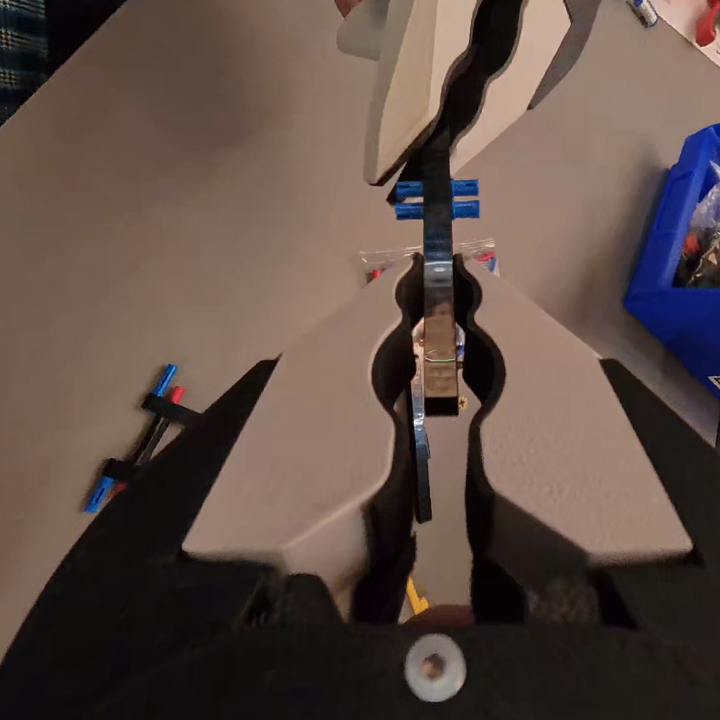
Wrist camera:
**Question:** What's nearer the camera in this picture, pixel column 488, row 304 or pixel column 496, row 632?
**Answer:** Pixel column 496, row 632.

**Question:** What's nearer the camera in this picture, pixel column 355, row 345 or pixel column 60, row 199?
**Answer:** Pixel column 355, row 345.

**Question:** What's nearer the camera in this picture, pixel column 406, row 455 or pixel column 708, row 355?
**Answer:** Pixel column 406, row 455.

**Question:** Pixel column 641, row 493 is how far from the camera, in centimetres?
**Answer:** 6.8 cm.

